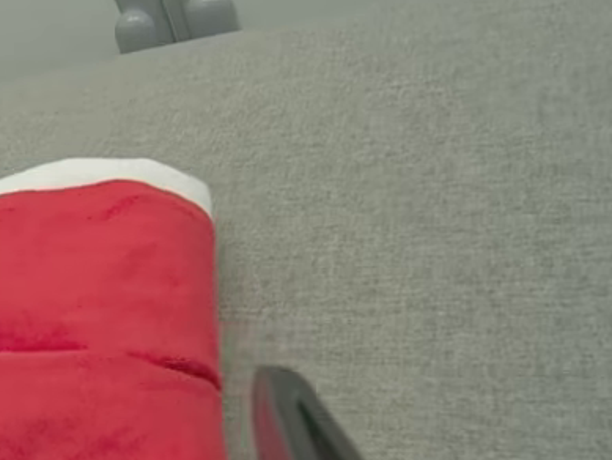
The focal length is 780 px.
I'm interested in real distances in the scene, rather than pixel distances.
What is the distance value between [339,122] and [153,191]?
90 millimetres

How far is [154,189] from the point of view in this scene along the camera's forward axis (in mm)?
224

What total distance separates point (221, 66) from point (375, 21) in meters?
0.063

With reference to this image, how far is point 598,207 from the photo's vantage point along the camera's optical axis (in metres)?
0.237

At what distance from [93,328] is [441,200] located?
114 mm

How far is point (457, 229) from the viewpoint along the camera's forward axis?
239 millimetres

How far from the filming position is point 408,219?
24.5 centimetres

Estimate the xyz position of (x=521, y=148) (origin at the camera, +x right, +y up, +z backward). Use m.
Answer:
(0.060, 0.022, -0.261)

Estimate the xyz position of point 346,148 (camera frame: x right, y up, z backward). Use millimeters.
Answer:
(12, 26, -278)

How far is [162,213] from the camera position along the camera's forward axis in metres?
0.219

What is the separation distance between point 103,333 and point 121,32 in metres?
0.584

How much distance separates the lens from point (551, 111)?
273 millimetres

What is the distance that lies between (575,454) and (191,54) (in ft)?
0.801

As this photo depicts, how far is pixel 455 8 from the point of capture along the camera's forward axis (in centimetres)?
34.1

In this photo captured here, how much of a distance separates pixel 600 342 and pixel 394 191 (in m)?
0.076

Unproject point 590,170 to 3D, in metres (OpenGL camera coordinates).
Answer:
(0.074, 0.015, -0.248)

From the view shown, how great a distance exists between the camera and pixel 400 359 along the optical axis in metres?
0.208

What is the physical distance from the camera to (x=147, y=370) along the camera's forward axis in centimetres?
17.4
